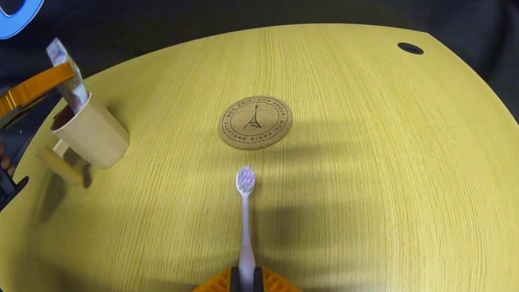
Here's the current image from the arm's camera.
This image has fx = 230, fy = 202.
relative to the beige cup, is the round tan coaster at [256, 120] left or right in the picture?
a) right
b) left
a)
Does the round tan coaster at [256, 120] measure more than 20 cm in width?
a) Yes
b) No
b)
